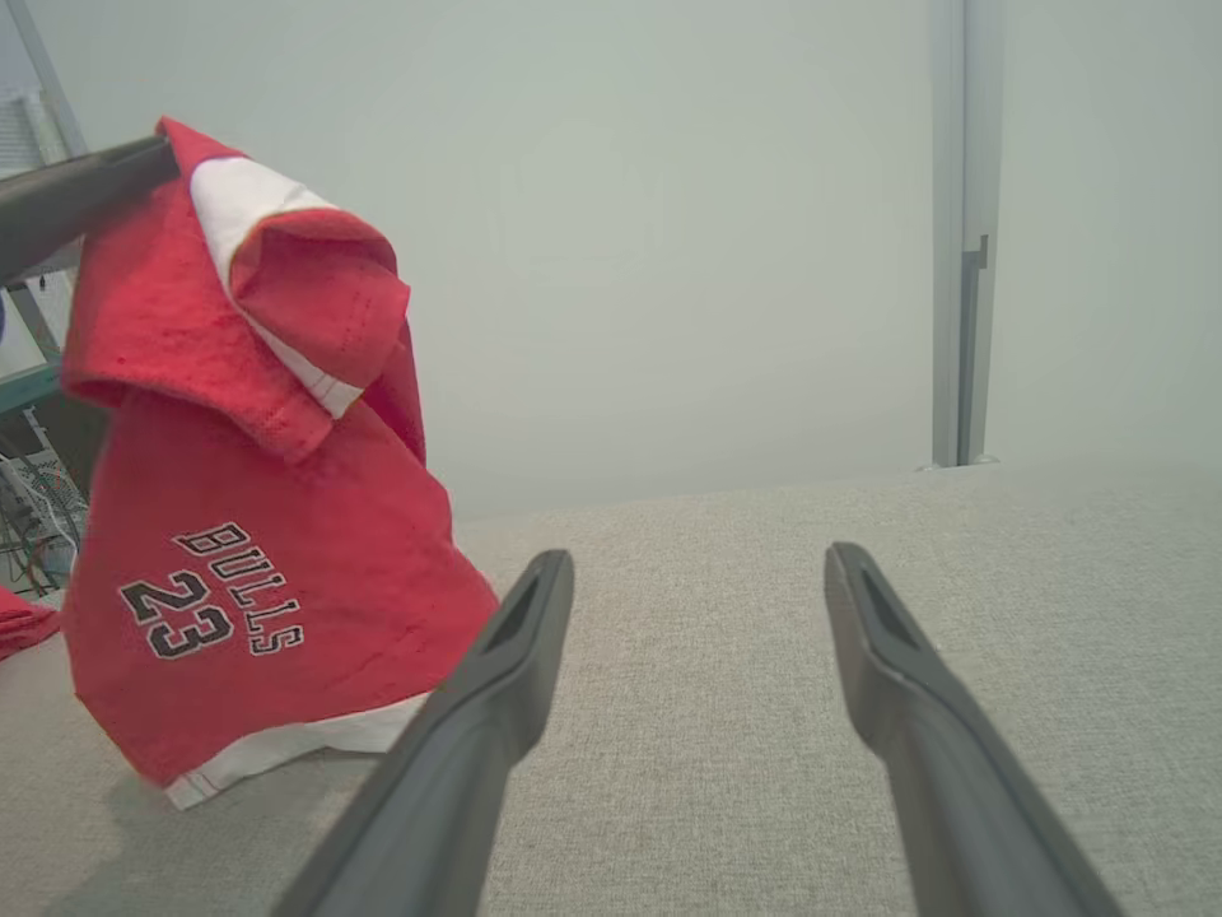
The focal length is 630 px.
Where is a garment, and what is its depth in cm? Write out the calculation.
Pixel: (246, 562)
Edge pixels: (155, 189), (315, 749)
Apparent span = √((315 - 155)² + (749 - 189)²) = 582 px
Physical span ≈ 22.7 cm
Distance = focal length × physical span / apparent span = 630 × 22.7 / 582 = 24.6 cm
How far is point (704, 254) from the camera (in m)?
0.692
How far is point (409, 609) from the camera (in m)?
0.271
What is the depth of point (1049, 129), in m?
0.608
